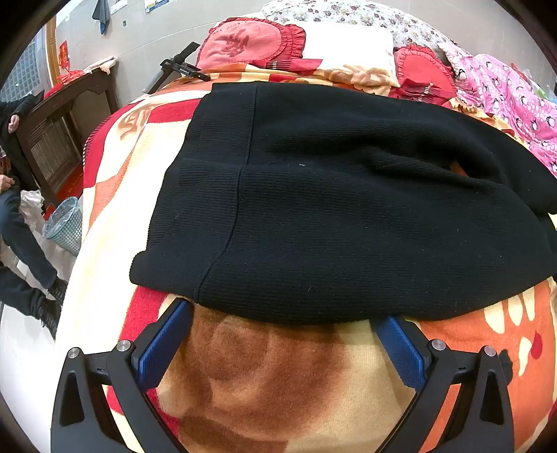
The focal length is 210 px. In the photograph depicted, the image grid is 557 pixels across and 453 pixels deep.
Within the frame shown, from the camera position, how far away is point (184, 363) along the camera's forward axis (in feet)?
0.284

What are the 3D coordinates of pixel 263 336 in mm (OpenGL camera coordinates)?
(-7, -50, -96)

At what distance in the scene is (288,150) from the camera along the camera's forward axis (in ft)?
0.485

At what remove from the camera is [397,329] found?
0.076 metres

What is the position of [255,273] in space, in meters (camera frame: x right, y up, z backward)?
(-0.010, -0.018, -0.095)

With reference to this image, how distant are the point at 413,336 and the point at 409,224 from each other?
7.0 cm

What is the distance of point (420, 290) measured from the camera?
90 millimetres

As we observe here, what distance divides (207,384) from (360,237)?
0.108 m

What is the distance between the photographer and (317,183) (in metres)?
0.117

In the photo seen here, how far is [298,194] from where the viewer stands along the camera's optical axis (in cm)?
11.8

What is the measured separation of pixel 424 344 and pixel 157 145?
0.249 meters

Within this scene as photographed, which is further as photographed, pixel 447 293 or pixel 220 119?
pixel 220 119

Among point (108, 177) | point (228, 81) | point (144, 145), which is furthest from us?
point (228, 81)

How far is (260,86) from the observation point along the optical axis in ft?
0.536

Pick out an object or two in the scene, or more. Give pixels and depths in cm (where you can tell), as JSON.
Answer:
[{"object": "bin", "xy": [64, 227]}, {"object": "seated person", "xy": [17, 216]}, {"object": "white pillow", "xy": [345, 45]}, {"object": "patterned blanket", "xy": [279, 376], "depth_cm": 8.4}, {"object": "wooden cabinet", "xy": [66, 132]}]

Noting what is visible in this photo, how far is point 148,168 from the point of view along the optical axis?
0.171m

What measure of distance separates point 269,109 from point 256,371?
0.593 ft

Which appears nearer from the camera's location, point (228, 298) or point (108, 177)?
point (228, 298)
